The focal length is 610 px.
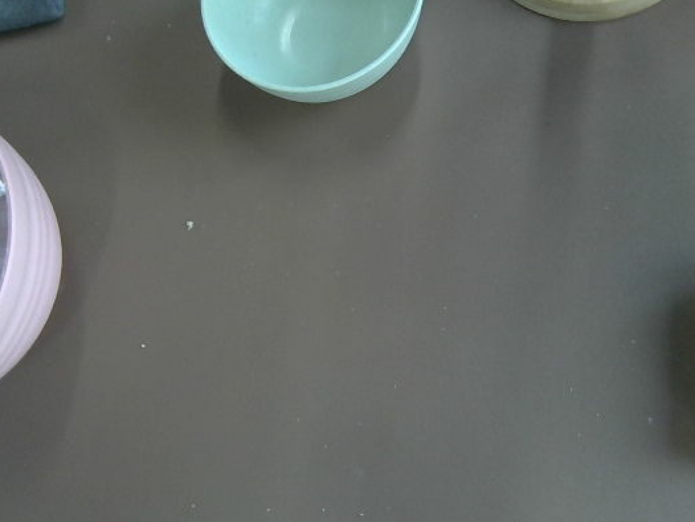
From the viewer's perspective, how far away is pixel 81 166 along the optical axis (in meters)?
0.43

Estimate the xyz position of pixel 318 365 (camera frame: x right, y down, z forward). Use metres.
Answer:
(-0.017, 0.063, 0.371)

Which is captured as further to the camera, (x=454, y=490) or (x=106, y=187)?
(x=106, y=187)

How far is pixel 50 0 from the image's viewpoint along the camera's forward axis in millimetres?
449

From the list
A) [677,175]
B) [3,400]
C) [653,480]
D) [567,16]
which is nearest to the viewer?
[653,480]

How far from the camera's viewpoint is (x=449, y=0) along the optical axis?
1.307ft

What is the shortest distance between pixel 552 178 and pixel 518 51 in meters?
0.09

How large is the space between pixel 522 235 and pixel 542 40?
0.13 meters

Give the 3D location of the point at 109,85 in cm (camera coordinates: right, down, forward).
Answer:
(-16.8, -12.4, 43.9)

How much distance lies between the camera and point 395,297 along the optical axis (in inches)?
14.53

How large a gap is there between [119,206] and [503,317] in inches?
10.31

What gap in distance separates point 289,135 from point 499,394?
0.21 m

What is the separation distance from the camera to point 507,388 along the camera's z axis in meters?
0.35

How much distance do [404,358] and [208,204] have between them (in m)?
0.16

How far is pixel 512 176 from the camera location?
1.208 feet

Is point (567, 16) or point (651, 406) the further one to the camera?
point (567, 16)

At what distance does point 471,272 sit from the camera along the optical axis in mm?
363

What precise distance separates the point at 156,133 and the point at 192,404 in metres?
0.18

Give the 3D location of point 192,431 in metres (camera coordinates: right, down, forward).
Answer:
(-0.094, 0.104, 0.379)

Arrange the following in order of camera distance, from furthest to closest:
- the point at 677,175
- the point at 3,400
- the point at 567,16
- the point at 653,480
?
1. the point at 3,400
2. the point at 567,16
3. the point at 677,175
4. the point at 653,480

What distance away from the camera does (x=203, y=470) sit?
0.37 m

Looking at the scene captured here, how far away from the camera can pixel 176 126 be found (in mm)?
421

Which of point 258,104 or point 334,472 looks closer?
point 334,472
